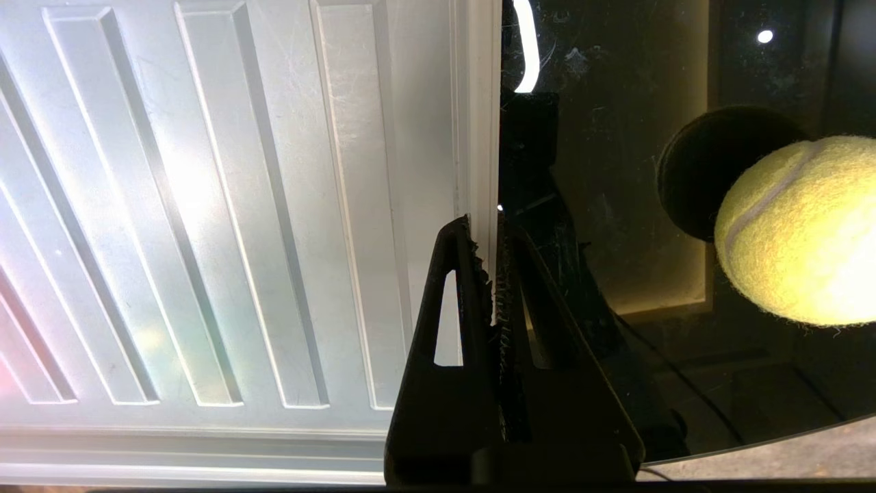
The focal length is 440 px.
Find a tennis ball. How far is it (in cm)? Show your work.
Pixel: (795, 224)
Edge pixels: (795, 143), (795, 320)
Size in the image = 320 − 143 = 177 px
True size ≈ 6.0 cm
Distance = focal length × true size / size in the image = 440 × 6.0 / 177 = 14.9 cm
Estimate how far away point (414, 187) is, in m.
0.163
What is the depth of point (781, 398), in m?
0.237
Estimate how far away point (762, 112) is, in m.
0.169
